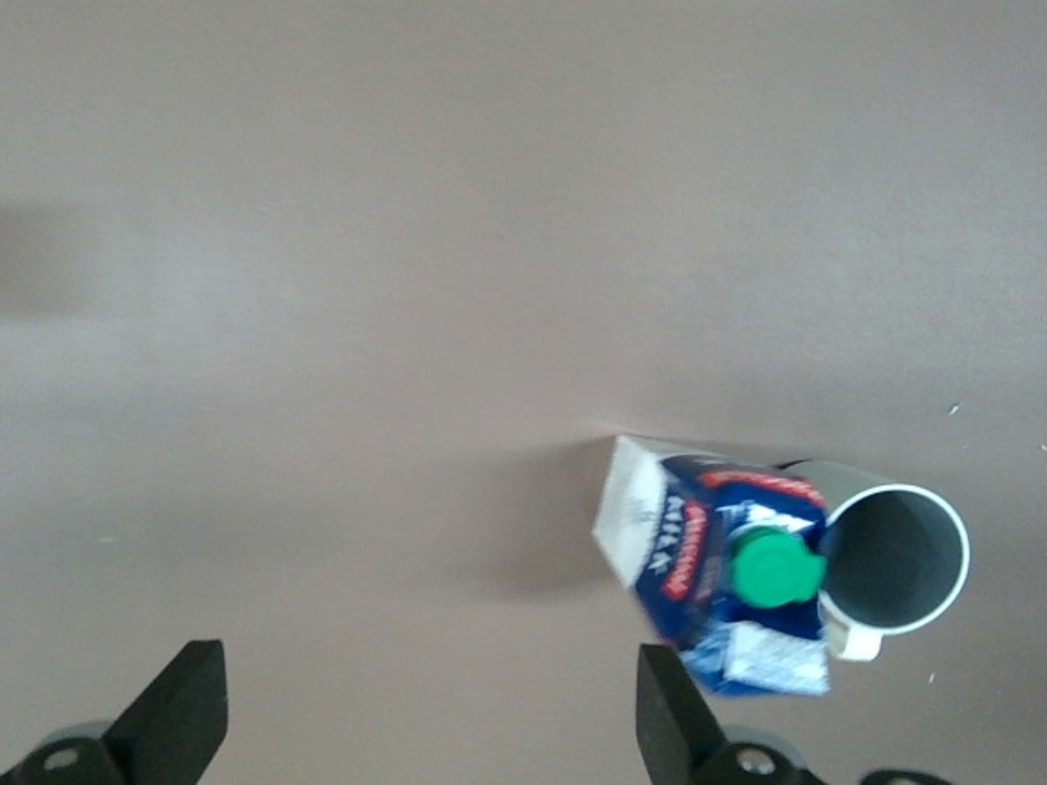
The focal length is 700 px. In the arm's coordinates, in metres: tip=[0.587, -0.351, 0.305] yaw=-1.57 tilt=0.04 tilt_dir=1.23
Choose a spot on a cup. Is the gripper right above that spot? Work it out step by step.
Cup: pixel (896, 547)
Going straight down, the gripper lands at: (478, 478)
Gap right in the picture ≈ 0.256 m
Gap up in the picture ≈ -0.040 m
Picture right, in the arm's axes = (cos(yaw), sin(yaw)) = (cos(-1.57), sin(-1.57)) = (0.001, -1.000)
Picture up, in the arm's axes = (-sin(yaw), cos(yaw)) = (1.000, 0.001)
Move = gap right × picture right + gap up × picture up = 0.256 × (0.001, -1.000) + (-0.040) × (1.000, 0.001) = (-0.040, -0.256) m
Target = tip + move = (0.587, -0.351) + (-0.040, -0.256) = (0.547, -0.607) m
Distance to move = √((-0.040)² + (-0.256)²) = 0.259 m
Lined up (within 0.02 m)? 0.259 ≥ 0.02, so no
